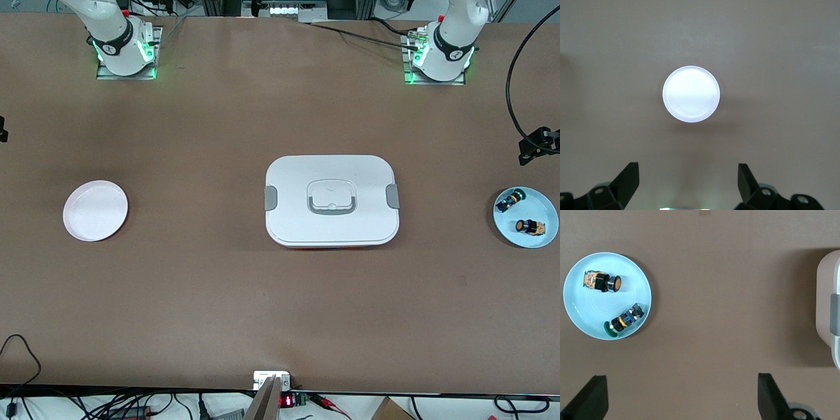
sideways and up-down end effector shift to the orange switch at (x=605, y=282) (centimetres): left 18 and up 3
the green cap at (x=624, y=321) camera depth (centimetres): 51
the orange switch at (x=605, y=282) forward offset from the fingertips along the approach axis (centimetres): 35
lateral correction for the green cap at (x=624, y=321): left
